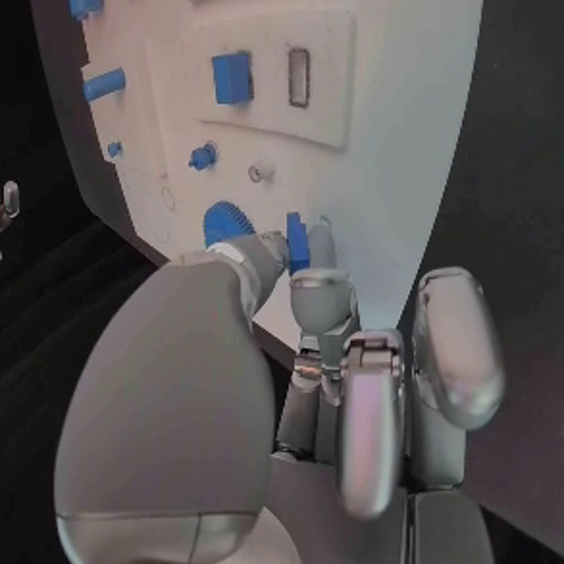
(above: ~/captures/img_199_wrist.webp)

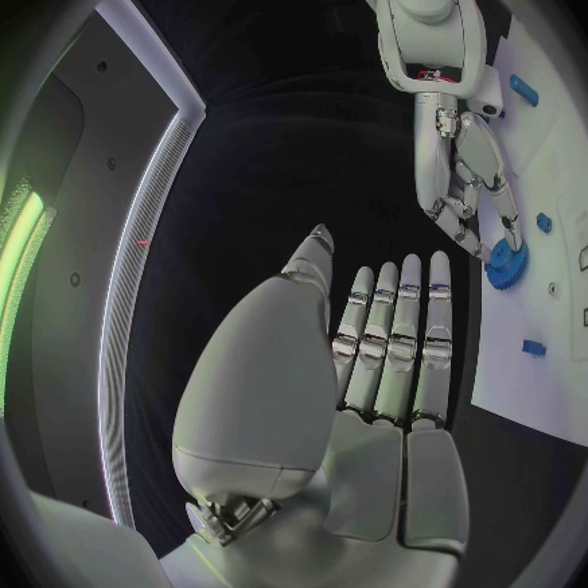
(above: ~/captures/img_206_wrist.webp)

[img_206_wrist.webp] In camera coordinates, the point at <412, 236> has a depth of 0.50 meters.
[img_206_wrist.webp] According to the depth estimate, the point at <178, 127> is 1.13 meters from the camera.
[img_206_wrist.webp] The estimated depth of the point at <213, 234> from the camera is 0.80 meters.
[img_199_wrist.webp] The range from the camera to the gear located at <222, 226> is 0.20 meters.
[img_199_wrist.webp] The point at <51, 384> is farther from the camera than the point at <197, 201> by 0.29 meters.
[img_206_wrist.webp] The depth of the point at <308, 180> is 0.68 meters.
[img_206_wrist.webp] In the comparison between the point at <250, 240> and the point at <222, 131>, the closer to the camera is the point at <250, 240>.
